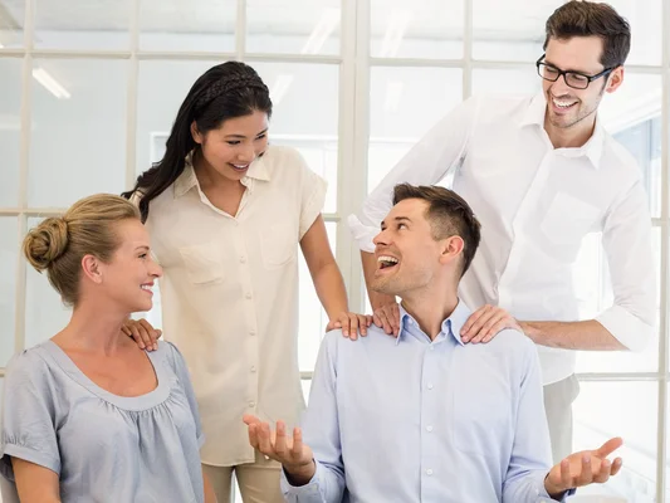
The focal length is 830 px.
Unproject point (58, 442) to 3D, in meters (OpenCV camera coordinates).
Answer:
(-0.60, 0.41, 1.81)

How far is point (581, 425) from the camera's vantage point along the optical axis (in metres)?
2.78

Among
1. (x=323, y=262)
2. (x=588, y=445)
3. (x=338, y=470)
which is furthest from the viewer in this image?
(x=588, y=445)

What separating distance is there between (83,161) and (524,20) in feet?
5.02

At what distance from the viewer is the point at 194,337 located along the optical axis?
2.27 m

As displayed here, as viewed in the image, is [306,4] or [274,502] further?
[306,4]

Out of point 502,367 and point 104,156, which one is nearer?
point 502,367

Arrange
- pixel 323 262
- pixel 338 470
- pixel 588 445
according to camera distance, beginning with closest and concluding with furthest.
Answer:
1. pixel 338 470
2. pixel 323 262
3. pixel 588 445

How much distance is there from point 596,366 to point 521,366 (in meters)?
0.93

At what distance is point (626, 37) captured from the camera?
2107 mm

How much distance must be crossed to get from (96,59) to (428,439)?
163 cm

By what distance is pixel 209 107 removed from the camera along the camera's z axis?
2.13m

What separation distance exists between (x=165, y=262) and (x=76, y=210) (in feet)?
1.24

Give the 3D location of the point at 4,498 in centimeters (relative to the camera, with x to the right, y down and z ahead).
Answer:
(-70, 53, 177)

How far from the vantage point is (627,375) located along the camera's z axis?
2.80 meters

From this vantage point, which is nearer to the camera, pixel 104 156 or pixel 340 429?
pixel 340 429

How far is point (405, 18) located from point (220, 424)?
1.44 metres

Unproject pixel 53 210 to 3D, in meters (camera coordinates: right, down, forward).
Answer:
(-0.90, -0.13, 2.67)

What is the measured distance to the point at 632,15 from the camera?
281 cm

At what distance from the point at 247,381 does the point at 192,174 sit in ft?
1.91

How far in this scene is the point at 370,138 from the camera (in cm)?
273

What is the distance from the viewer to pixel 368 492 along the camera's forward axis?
1.94 m

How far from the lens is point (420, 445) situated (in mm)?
1946
